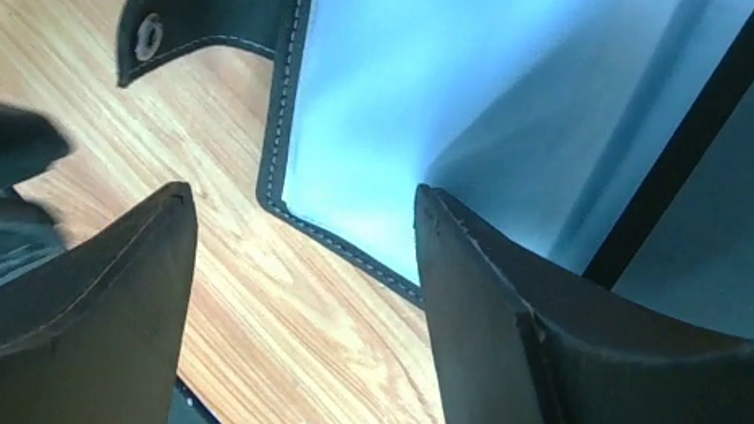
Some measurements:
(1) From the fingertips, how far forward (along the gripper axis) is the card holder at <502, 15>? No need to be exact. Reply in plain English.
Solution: Depth-wise, along the approach, the card holder at <502, 15> lies in front of the fingers by 1 cm.
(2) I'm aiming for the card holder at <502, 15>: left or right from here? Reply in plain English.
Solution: The card holder at <502, 15> is positioned to the gripper's right.
